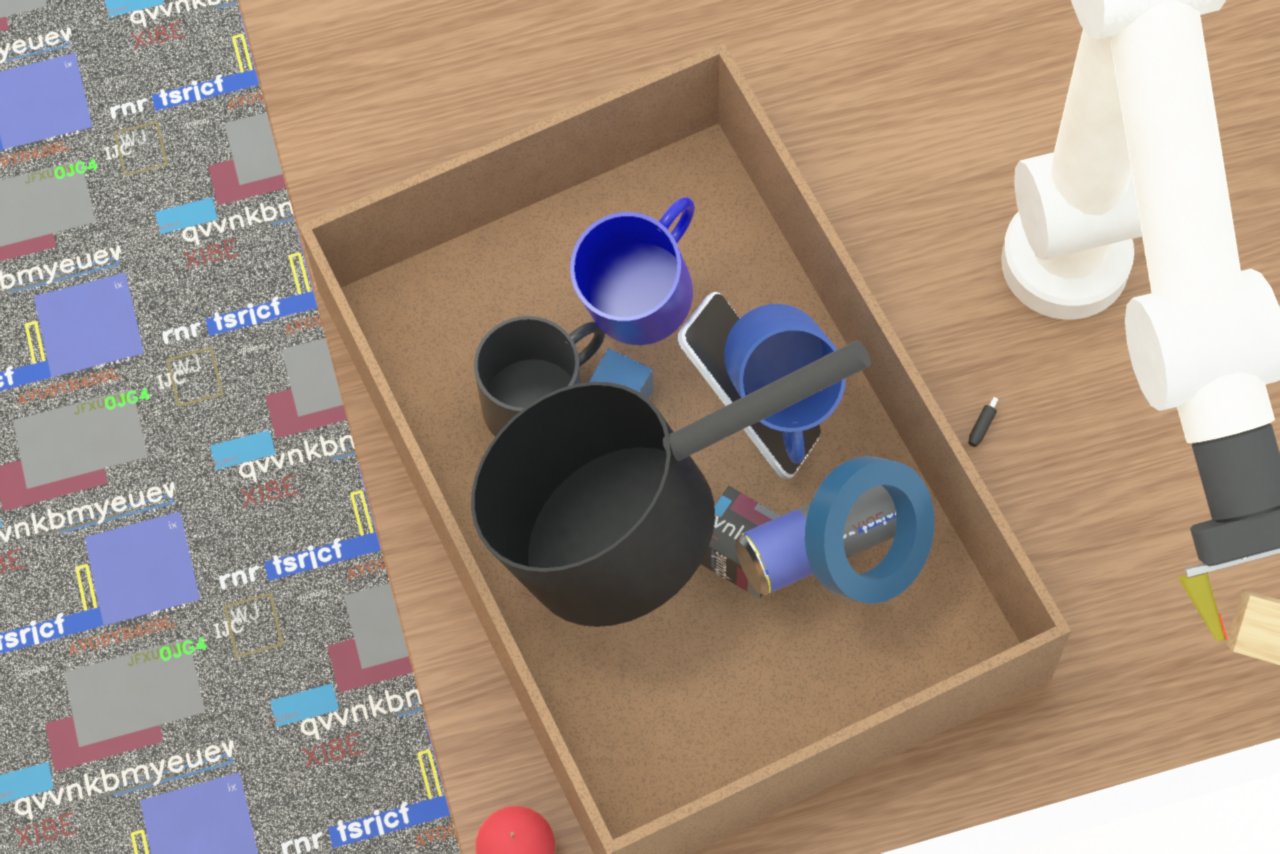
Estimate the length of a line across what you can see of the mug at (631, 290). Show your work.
Real span ≈ 11.1 cm
Edges: (630, 344), (633, 212)
Span in pixels = √((633 − 630)² + (344 − 212)²) = 132 px
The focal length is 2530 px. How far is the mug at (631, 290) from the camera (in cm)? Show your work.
Depth = focal length × real span / span in pixels = 2530 × 11.1 / 132 = 212.8 cm
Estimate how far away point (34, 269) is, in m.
3.253
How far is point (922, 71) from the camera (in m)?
2.316
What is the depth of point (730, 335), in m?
2.084
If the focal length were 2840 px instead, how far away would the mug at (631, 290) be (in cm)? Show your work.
Depth = focal length × real span / span in pixels = 2840 × 11.1 / 132 = 238.8 cm
